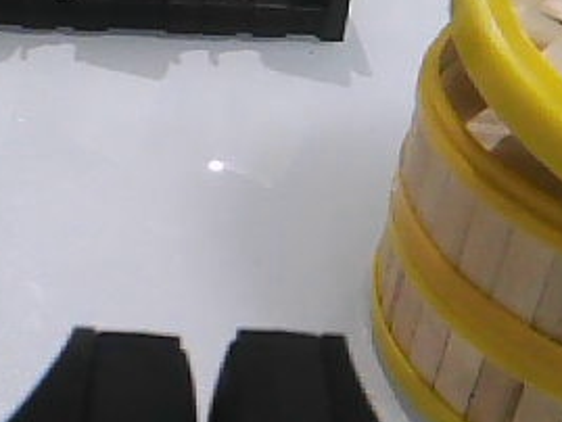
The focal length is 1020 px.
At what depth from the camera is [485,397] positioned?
408mm

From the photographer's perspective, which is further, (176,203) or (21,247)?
(176,203)

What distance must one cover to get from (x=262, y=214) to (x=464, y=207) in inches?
6.84

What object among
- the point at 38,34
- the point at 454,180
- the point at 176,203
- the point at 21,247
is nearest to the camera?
the point at 454,180

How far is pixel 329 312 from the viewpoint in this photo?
0.487 metres

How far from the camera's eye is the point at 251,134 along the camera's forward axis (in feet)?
1.960

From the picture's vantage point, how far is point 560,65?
36.5cm

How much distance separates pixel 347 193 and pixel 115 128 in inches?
5.46

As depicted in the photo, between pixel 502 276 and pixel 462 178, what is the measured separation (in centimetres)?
3.8

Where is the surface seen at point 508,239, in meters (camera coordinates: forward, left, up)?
(0.368, -0.080, -0.010)

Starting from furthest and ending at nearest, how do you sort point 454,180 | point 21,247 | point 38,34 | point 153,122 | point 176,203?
point 38,34 > point 153,122 > point 176,203 > point 21,247 > point 454,180

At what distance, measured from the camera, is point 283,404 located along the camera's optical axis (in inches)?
3.90

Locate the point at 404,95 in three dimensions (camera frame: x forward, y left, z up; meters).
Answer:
(0.651, -0.077, 0.073)

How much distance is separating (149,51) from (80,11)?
53 mm

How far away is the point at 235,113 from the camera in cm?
61.1

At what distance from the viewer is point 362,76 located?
2.176 feet

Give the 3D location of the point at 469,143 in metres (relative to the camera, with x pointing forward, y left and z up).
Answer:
(0.373, -0.067, 0.024)

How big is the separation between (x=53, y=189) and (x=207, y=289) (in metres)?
0.109

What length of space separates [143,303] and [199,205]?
3.22 inches

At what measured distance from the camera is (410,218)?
42.7cm

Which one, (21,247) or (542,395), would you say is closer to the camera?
(542,395)

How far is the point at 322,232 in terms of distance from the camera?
20.98 inches

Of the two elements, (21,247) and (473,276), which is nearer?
(473,276)
